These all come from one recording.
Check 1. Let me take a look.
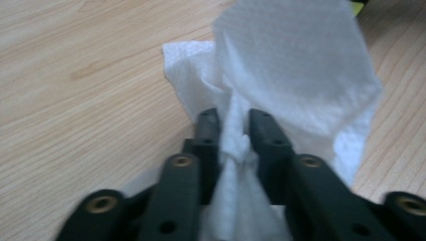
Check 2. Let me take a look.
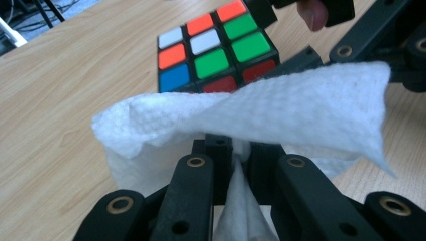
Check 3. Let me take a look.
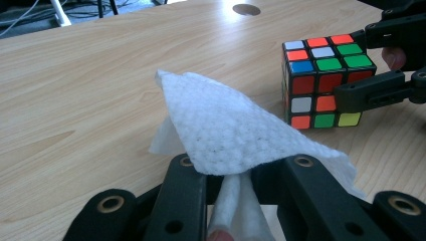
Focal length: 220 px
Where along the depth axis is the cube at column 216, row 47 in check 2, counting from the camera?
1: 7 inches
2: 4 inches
2: 4 inches
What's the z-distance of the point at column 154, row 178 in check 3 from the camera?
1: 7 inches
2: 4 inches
1: 7 inches
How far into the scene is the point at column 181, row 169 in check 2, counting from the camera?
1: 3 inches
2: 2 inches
1: 3 inches
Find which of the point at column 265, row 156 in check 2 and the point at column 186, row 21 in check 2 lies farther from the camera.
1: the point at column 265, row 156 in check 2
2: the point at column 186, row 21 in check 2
2: the point at column 186, row 21 in check 2
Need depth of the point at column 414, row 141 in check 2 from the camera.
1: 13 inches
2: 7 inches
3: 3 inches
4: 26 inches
2: 7 inches
